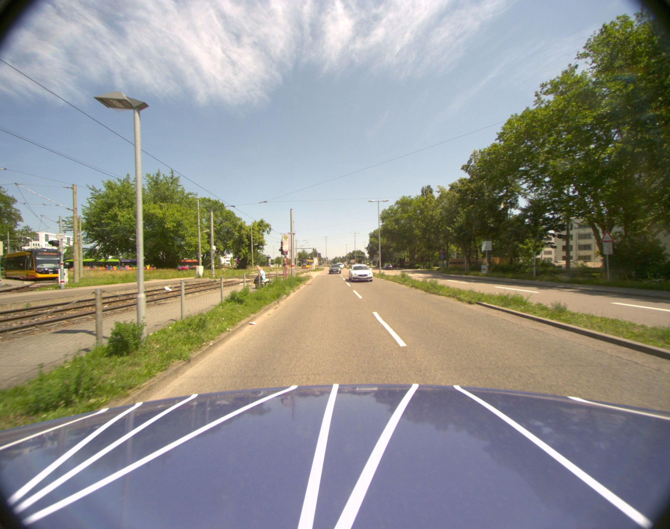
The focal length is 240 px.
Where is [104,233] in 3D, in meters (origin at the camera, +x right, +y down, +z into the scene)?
(-41.64, -5.95, 42.27)

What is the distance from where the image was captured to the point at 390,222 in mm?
59730

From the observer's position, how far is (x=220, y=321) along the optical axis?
5.92 m

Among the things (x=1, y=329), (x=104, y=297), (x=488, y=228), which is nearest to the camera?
(x=1, y=329)

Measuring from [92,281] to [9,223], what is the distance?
172ft

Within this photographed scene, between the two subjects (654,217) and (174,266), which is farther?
(174,266)

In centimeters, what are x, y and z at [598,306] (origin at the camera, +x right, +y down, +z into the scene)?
(893, 134, 801)

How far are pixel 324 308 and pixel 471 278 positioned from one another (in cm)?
1833

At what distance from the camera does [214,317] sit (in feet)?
20.8

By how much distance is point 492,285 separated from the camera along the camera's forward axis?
50.1 ft

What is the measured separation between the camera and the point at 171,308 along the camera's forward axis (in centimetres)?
788

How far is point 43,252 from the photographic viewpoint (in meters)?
24.9

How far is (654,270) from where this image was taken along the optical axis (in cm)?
1495

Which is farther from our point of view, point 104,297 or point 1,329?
point 104,297

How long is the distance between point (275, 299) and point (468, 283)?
45.7 feet

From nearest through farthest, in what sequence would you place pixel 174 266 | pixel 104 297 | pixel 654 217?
pixel 104 297
pixel 654 217
pixel 174 266

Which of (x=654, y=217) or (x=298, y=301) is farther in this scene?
(x=654, y=217)

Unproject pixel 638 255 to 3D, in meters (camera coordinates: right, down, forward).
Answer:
(20.22, -0.77, 15.73)

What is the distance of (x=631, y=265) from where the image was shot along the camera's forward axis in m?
16.1

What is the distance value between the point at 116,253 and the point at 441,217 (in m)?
60.2

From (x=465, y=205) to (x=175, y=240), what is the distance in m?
50.5

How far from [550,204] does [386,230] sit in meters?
41.0

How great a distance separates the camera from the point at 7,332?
6.29 meters
